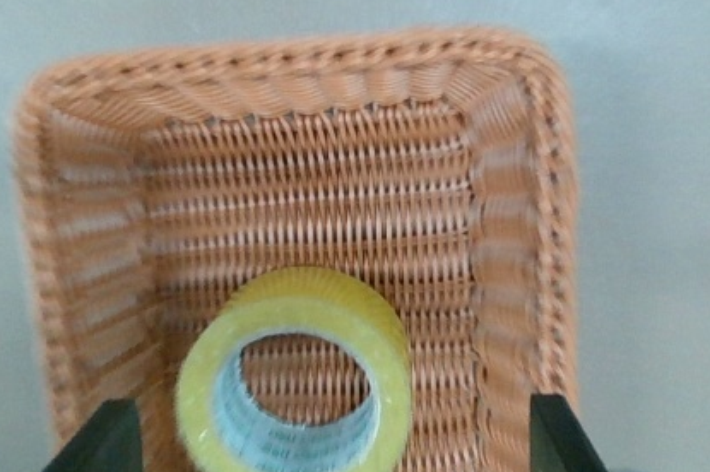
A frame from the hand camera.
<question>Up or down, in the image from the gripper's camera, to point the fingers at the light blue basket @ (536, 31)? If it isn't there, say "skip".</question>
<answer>skip</answer>
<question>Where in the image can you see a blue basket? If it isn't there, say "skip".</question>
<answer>skip</answer>
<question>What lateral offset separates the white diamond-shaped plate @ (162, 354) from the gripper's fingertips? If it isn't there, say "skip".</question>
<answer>skip</answer>
